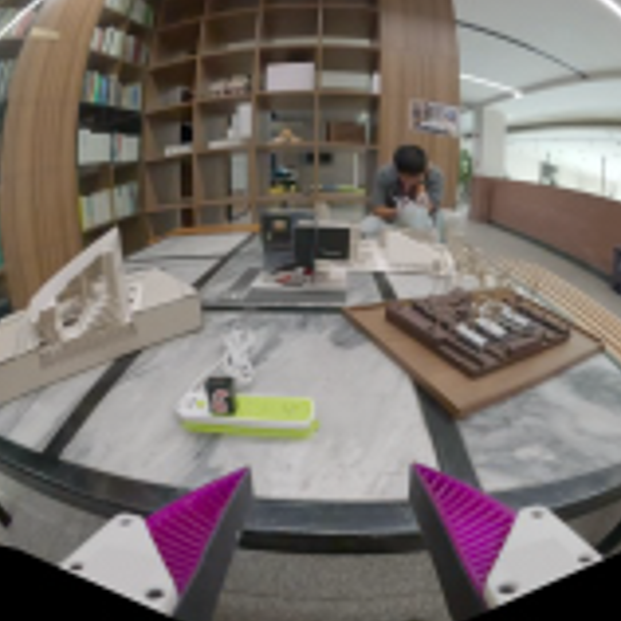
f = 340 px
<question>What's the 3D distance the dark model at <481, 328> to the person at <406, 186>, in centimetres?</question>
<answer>The distance is about 163.3 cm.</answer>
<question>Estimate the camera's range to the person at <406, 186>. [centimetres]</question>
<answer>Its depth is about 205.9 cm.</answer>
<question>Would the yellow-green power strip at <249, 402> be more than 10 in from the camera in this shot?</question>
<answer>Yes.</answer>
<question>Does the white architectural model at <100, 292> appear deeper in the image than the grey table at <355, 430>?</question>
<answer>Yes.</answer>
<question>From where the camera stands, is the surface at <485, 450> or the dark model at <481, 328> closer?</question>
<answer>The surface at <485, 450>, I think.</answer>
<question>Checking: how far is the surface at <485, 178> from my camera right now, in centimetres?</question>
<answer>That's 637.6 cm.</answer>
